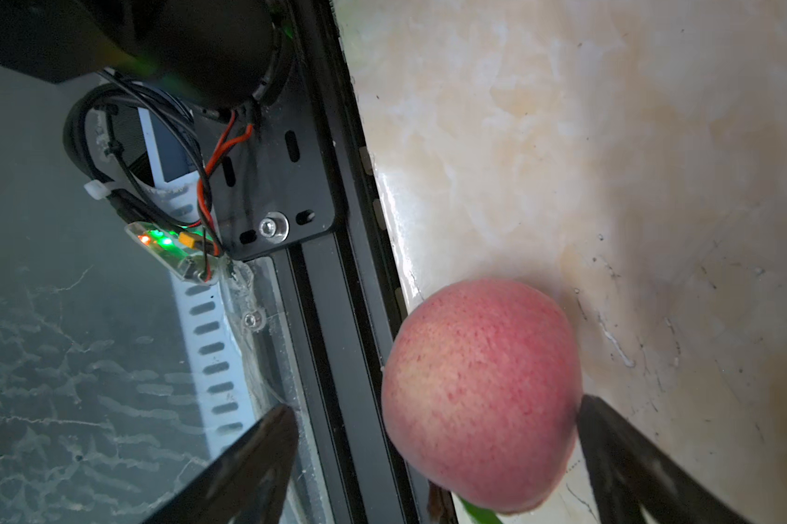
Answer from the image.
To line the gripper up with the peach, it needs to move 0.5in right.
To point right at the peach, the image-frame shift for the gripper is up.
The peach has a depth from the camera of 3.5in.
